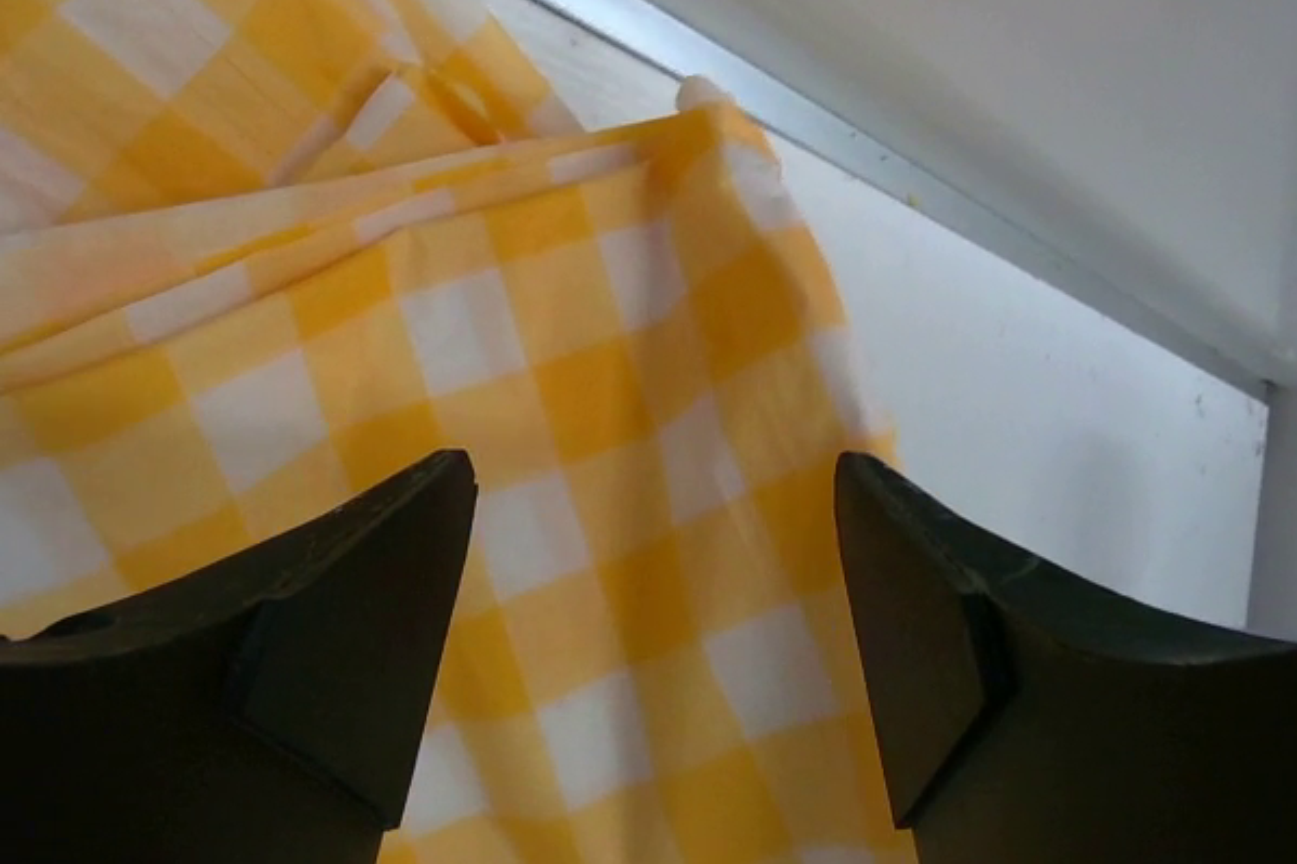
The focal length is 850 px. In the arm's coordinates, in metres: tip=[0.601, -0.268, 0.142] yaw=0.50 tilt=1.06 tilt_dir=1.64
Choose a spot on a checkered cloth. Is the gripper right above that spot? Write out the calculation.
Checkered cloth: pixel (189, 70)
Going straight down, the gripper lands at: (433, 431)
Gap right in the image ~ -0.065 m
Gap up in the image ~ 0.086 m
Image right, in the arm's axes = (cos(yaw), sin(yaw)) = (cos(0.50), sin(0.50)) = (0.878, 0.479)
Image up, in the arm's axes = (-sin(yaw), cos(yaw)) = (-0.479, 0.878)
Move = gap right * image right + gap up * image up = -0.065 * (0.878, 0.479) + 0.086 * (-0.479, 0.878) = (-0.098, 0.044) m
New position = tip + move = (0.601, -0.268) + (-0.098, 0.044) = (0.503, -0.224) m
Length of the move = sqrt((-0.098)**2 + 0.044**2) = 0.107 m
Lined up (within 0.02 m)? 0.107 >= 0.02, so no
